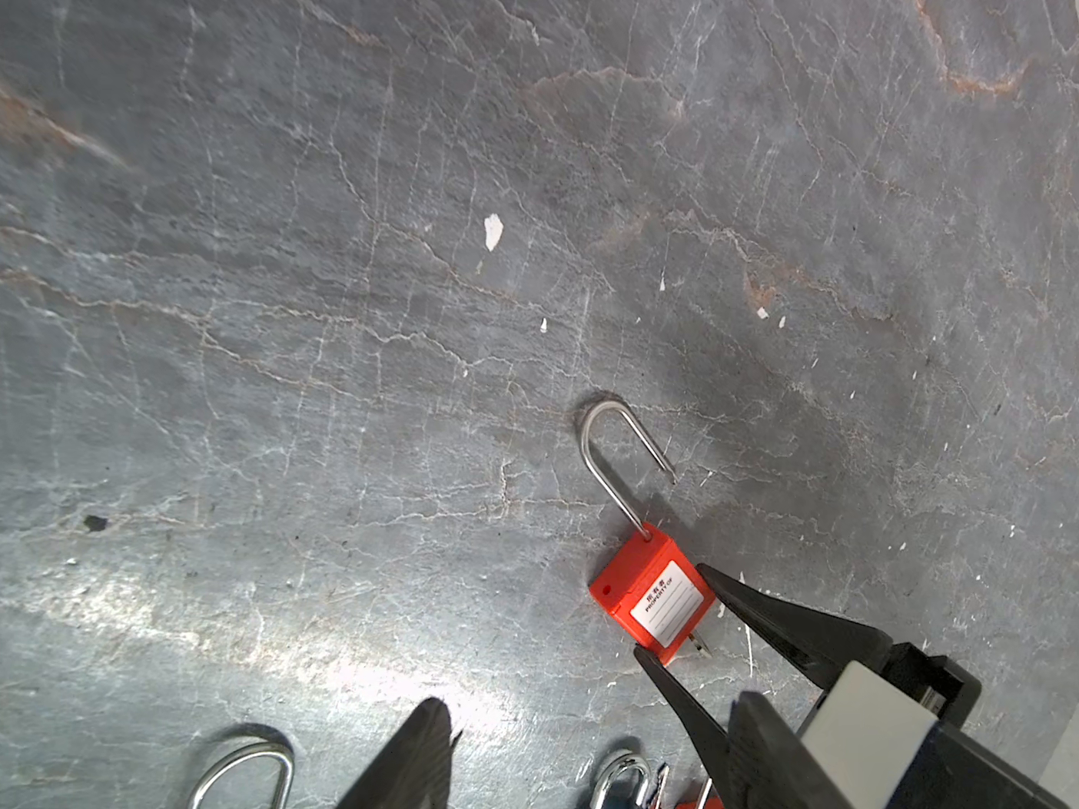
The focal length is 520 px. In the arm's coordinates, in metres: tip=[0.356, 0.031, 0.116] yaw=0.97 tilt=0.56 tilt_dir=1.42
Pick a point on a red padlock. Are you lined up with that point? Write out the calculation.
Red padlock: at (651, 590)
Where the gripper would land: (438, 525)
Offset right in the picture ≈ 0.080 m
Offset up in the picture ≈ -0.037 m
Picture right, in the arm's axes = (cos(yaw), sin(yaw)) = (cos(0.97), sin(0.97)) = (0.565, 0.825)
Picture up, in the arm's axes = (-sin(yaw), cos(yaw)) = (-0.825, 0.565)
Move = offset right * picture right + offset up * picture up = 0.080 * (0.565, 0.825) + (-0.037) * (-0.825, 0.565) = (0.076, 0.045) m
Target = tip + move = (0.356, 0.031) + (0.076, 0.045) = (0.432, 0.076) m
Length of the move = sqrt(0.076^2 + 0.045^2) = 0.088 m
Lined up (within 0.02 m)? 0.088 >= 0.02, so no
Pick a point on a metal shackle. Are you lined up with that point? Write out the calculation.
Metal shackle: at (610, 401)
Where the gripper would land: (438, 525)
Offset right in the picture ≈ 0.069 m
Offset up in the picture ≈ 0.036 m
Picture right, in the arm's axes = (cos(yaw), sin(yaw)) = (cos(0.97), sin(0.97)) = (0.565, 0.825)
Picture up, in the arm's axes = (-sin(yaw), cos(yaw)) = (-0.825, 0.565)
Move = offset right * picture right + offset up * picture up = 0.069 * (0.565, 0.825) + 0.036 * (-0.825, 0.565) = (0.009, 0.077) m
Target = tip + move = (0.356, 0.031) + (0.009, 0.077) = (0.365, 0.108) m
Length of the move = sqrt(0.009^2 + 0.077^2) = 0.078 m
Lined up (within 0.02 m)? 0.078 >= 0.02, so no
